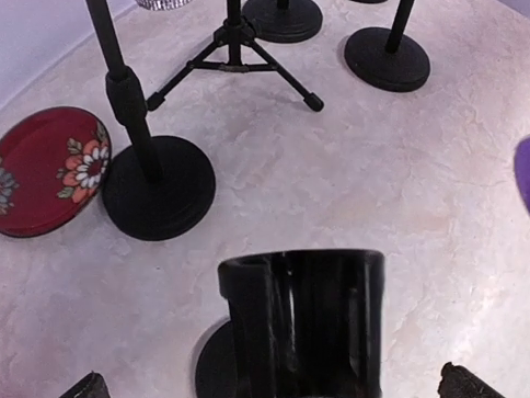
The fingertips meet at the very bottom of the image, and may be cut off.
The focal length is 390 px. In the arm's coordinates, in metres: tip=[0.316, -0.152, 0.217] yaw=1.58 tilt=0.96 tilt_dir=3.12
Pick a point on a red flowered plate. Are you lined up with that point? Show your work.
Red flowered plate: at (44, 171)
Spot straight below the gripper: (275, 396)
Error right in the image: about -0.228 m
Error up in the image: about 0.208 m
Image right, in the arm's axes = (cos(yaw), sin(yaw)) = (cos(1.58), sin(1.58)) = (-0.009, 1.000)
Image up, in the arm's axes = (-sin(yaw), cos(yaw)) = (-1.000, -0.009)
Move = error right * image right + error up * image up = -0.228 * (-0.009, 1.000) + 0.208 * (-1.000, -0.009) = (-0.206, -0.230) m
Target = tip + move = (0.316, -0.152) + (-0.206, -0.230) = (0.110, -0.382) m
Distance to move = sqrt((-0.206)^2 + (-0.230)^2) = 0.309 m
Lined up (within 0.02 m)? 0.309 >= 0.02, so no
